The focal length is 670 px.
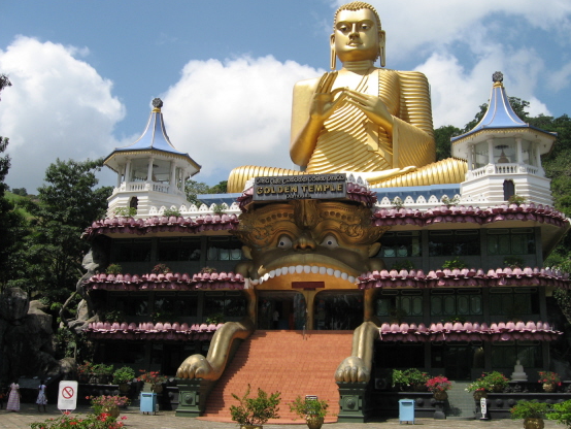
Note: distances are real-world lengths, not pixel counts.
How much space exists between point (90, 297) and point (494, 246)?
1916 centimetres

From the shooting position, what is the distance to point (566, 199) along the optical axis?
161 ft

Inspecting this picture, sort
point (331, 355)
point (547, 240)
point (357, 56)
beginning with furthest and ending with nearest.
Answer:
point (357, 56)
point (547, 240)
point (331, 355)

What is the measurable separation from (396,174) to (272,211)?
7.40 metres

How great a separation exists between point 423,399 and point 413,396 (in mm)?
349

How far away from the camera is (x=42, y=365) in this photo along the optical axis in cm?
2955

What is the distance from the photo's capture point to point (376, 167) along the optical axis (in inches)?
1384

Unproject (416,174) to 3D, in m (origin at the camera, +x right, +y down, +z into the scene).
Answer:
(6.63, -2.00, 33.48)

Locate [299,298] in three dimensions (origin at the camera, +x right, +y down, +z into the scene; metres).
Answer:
(0.65, 3.93, 31.18)

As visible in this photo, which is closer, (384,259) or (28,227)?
(384,259)

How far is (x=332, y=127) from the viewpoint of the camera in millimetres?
36669

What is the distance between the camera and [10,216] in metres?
33.4

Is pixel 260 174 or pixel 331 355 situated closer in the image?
pixel 331 355

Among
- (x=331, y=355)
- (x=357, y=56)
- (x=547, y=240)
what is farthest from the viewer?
(x=357, y=56)

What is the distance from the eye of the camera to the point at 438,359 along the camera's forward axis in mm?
28610

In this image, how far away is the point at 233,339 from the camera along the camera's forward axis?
27.4 meters

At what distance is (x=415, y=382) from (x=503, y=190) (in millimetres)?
10176

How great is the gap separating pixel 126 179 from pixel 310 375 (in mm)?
16156

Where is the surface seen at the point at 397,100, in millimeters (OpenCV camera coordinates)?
(6494, -6614, 38514)

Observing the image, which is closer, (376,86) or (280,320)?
(280,320)

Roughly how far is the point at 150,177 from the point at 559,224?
20.3m

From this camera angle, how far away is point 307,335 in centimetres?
2857

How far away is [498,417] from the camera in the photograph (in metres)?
24.0
